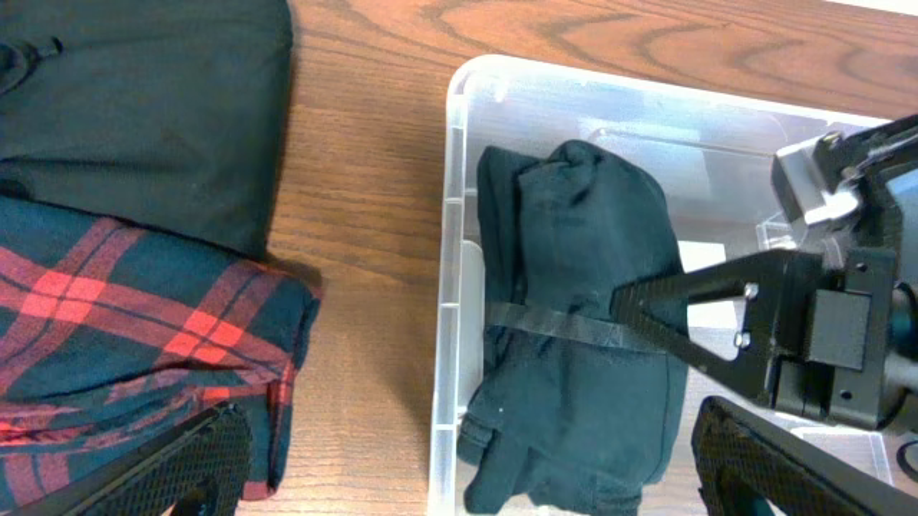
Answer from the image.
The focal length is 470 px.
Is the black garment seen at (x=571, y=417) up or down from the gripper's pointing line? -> down
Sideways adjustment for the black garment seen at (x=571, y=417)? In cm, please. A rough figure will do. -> right by 5 cm
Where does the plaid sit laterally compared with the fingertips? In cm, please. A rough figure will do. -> left by 17 cm
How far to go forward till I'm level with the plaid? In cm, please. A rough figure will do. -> about 14 cm
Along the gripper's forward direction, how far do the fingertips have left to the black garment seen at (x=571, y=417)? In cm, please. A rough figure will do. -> about 10 cm
